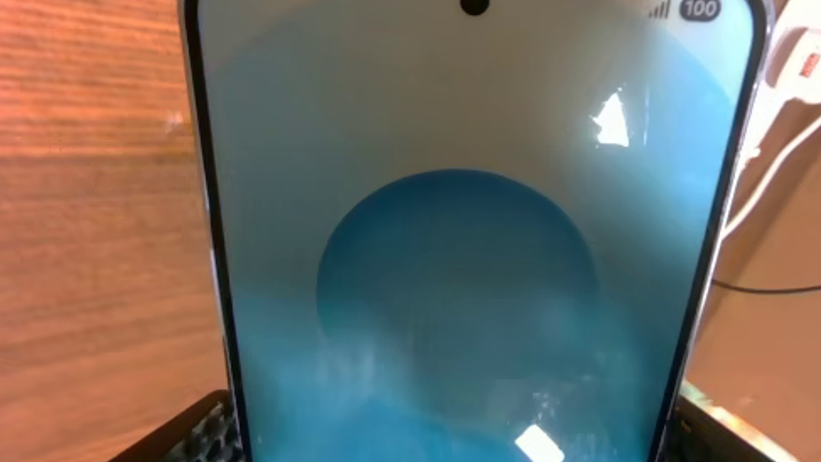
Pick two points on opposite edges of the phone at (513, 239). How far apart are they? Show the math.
Physical size ≈ 6.9 cm
Edge pixels: (211, 231), (717, 245)
Size in pixels = sqrt((717 - 211)^2 + (245 - 231)^2) = 506 px
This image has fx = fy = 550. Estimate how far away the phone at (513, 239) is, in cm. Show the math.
Depth = focal length * physical size / size in pixels = 550 * 6.9 / 506 = 7.5 cm
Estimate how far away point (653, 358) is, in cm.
8.1
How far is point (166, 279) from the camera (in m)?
0.192
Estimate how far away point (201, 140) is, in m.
0.070
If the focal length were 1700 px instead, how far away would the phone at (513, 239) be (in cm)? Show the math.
Depth = focal length * physical size / size in pixels = 1700 * 6.9 / 506 = 23.2 cm
